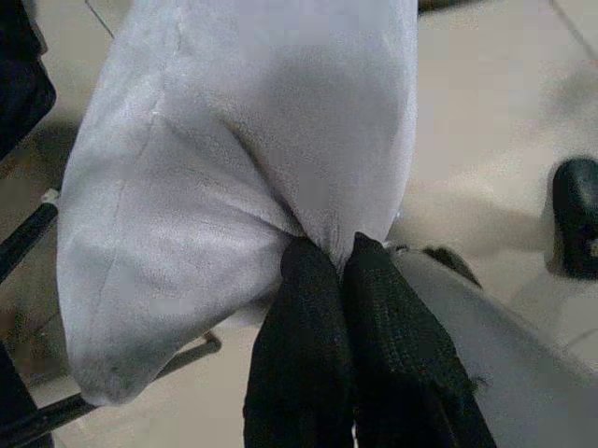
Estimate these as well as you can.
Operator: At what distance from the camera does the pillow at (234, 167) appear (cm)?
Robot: Approximately 9.1 cm
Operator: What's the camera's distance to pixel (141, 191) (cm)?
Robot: Approximately 9.4 cm
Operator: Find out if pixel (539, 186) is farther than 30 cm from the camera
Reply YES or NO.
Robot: YES
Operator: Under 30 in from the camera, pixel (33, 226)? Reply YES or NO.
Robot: YES
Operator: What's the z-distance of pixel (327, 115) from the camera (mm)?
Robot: Approximately 92 mm
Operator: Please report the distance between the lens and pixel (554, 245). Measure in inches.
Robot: Approximately 23.2 in
